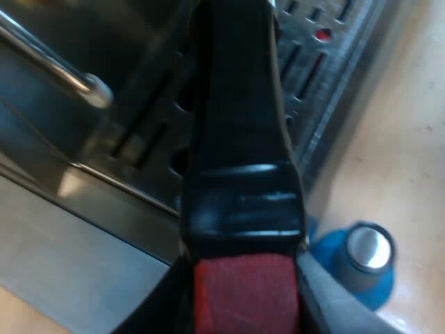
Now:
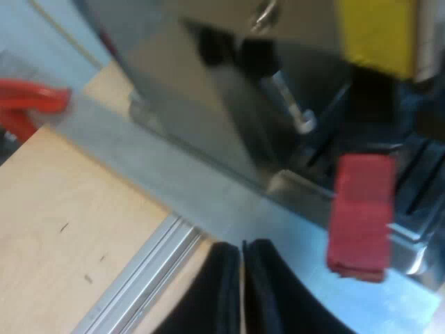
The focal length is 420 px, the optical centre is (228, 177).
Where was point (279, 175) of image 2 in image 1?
[74, 173]
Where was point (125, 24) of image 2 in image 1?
out of view
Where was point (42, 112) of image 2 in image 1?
out of view
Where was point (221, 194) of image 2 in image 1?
out of view
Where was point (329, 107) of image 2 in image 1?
[144, 68]
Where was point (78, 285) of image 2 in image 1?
out of view
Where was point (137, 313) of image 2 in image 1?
out of view
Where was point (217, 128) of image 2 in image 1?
out of view
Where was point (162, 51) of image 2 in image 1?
out of view
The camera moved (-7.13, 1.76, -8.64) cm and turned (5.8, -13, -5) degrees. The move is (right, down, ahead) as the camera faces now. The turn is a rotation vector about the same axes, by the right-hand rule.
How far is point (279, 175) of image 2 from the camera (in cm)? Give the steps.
Match in image 1: (74, 173)
Lens distortion: small
Corrected for the turn = (74, 173) rotated by (-5.8, 13, 5) degrees = (174, 206)
Disparity in x = 174 − 279 = -105 px
Pixels from centre = 174 − 228 = -54 px
Depth = (focal length × move right − pixels from centre × move ahead) / disparity = (420 × (-7.13) − (-54) × (-8.64)) / (-105) = (-2994.6 − 466.56) / (-105) = -3461.16 / (-105) = 33.0 cm
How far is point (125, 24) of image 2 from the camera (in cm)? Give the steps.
Match in image 1: out of view, so can't triangulate
Estimated depth ≈ 26.3 cm
